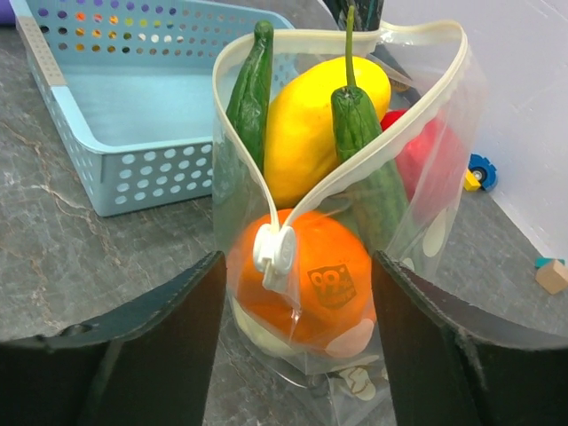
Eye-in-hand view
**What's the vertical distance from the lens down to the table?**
It's 0.271 meters up.

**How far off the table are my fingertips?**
The tips are 0.160 meters up.

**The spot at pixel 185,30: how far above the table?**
Its height is 0.050 meters.

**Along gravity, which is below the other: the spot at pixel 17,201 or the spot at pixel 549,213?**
It's the spot at pixel 17,201.

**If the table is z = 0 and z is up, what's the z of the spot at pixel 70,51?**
It's 0.021 meters up.

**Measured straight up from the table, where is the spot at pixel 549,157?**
Its height is 0.093 meters.

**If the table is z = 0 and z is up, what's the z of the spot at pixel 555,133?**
Its height is 0.121 meters.

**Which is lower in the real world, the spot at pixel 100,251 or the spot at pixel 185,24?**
It's the spot at pixel 100,251.

